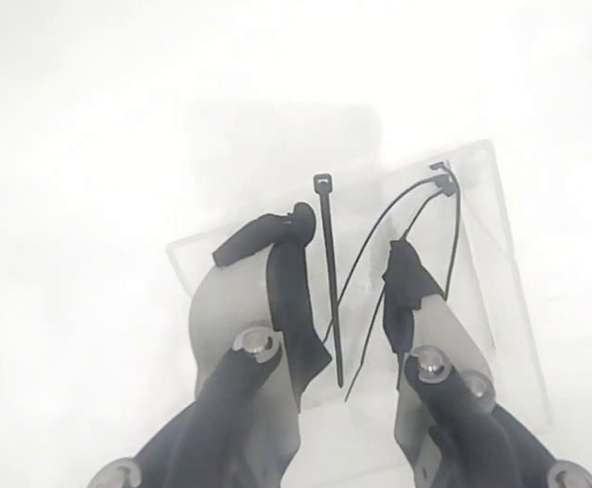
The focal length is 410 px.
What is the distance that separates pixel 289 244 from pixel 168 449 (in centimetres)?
5.7

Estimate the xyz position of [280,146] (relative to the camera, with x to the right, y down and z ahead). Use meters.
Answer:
(-0.004, -0.034, 0.150)

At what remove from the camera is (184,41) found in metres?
0.15

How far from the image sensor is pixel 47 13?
15.1 centimetres

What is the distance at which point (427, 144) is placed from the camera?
0.14 meters

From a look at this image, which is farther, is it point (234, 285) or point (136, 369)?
point (136, 369)

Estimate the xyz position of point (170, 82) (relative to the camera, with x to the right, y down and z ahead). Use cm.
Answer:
(-4.1, -5.4, 15.0)

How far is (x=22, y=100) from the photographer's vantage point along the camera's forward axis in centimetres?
15.9

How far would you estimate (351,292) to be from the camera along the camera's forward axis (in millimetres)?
159

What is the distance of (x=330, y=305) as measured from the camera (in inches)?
6.31

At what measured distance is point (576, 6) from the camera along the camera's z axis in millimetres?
127

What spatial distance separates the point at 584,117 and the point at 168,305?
0.17 metres

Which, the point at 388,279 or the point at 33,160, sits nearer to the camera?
the point at 388,279

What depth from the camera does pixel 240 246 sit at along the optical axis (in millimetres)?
114

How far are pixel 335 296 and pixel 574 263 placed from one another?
93 mm

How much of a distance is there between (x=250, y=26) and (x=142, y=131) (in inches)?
2.05

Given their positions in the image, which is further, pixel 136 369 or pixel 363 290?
pixel 136 369

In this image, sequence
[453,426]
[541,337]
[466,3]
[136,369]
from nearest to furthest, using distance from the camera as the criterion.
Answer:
[453,426]
[466,3]
[541,337]
[136,369]

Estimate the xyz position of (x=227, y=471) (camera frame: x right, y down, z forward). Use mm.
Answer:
(-11, 39, 70)

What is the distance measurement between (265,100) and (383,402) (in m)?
0.13

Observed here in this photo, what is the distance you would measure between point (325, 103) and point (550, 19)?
0.259ft

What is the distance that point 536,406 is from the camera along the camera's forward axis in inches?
6.32

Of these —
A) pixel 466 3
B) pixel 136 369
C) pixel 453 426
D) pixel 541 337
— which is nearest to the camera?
pixel 453 426
